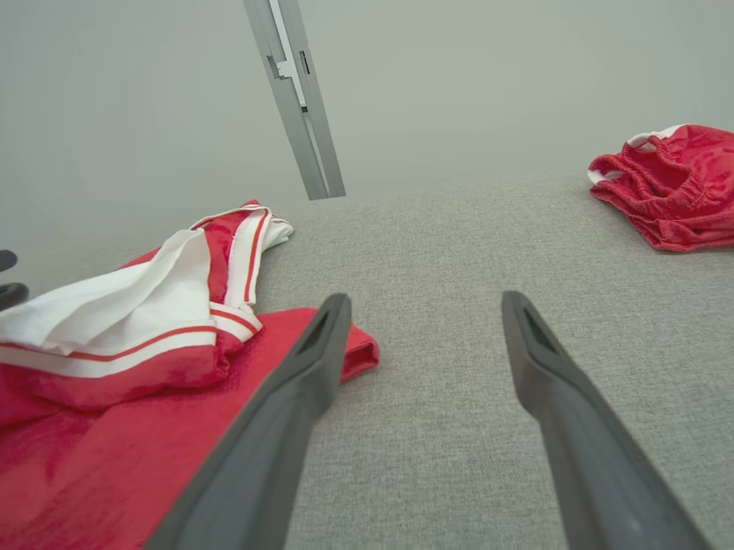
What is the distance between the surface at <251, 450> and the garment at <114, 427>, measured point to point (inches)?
approx 6.7 inches
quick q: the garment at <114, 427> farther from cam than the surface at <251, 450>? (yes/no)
Yes.
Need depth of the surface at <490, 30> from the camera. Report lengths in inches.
Maybe 22.6 inches.
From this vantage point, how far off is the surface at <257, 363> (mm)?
Close to 216 millimetres.
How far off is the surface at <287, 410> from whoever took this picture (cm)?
I'd say 7.3 centimetres.
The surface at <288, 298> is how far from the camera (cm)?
I'd say 28.3 centimetres.
